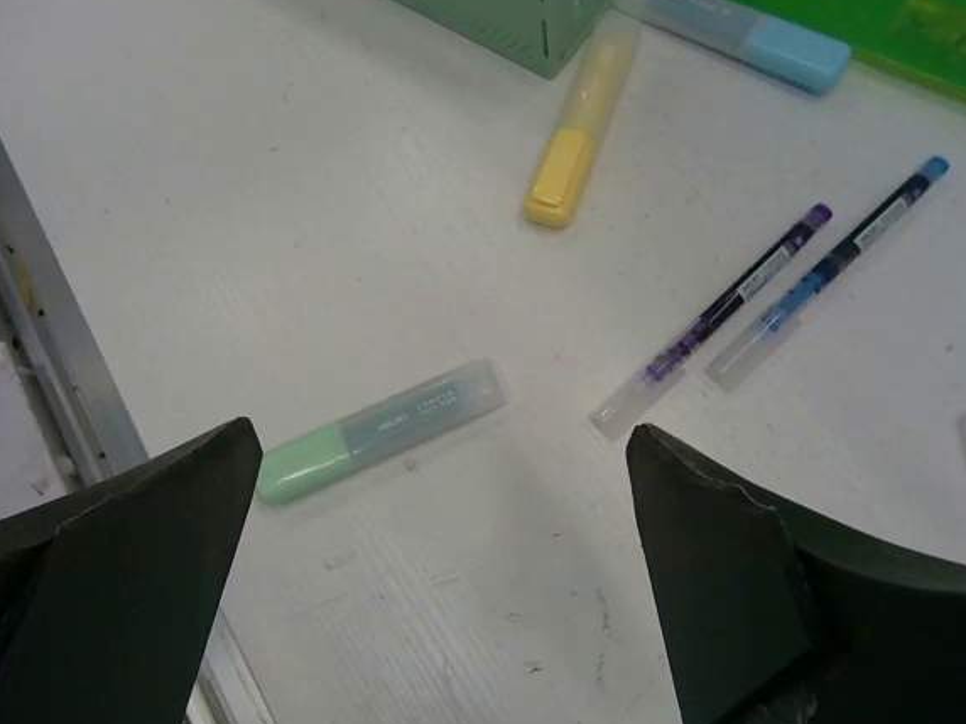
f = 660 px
Given that the green folder won't move, must the mint-green highlighter at (x=389, y=427) go left or right to reach it?
=> right
Would going 6 cm forward take the gripper's fingertips beyond the mint-green highlighter at (x=389, y=427)? Yes or no?
=> No
Lateral alignment with the blue highlighter at (x=779, y=48): which direction should the gripper move?
=> right
Image-space vertical direction needed to move the blue highlighter at (x=779, y=48) onto the mint-green highlighter at (x=389, y=427): up or down?
=> down
